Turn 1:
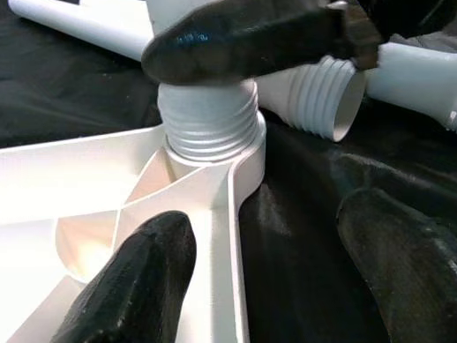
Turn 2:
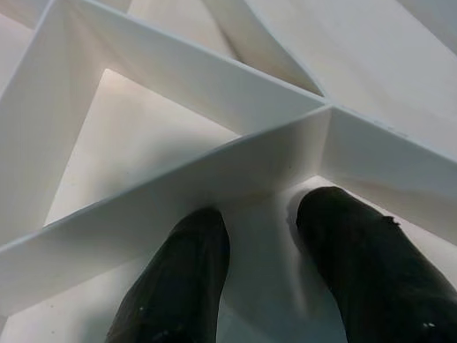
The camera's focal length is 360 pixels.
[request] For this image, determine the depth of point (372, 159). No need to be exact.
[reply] 9 cm.
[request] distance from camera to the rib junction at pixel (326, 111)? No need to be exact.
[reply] 9 cm.
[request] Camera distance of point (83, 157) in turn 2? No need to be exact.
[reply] 12 cm.
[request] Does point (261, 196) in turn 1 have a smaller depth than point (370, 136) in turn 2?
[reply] No.
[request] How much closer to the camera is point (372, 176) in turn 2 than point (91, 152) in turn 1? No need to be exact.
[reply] 13 cm.
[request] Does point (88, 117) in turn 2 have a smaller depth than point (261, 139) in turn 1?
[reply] Yes.
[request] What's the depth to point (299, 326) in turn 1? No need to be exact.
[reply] 16 cm.
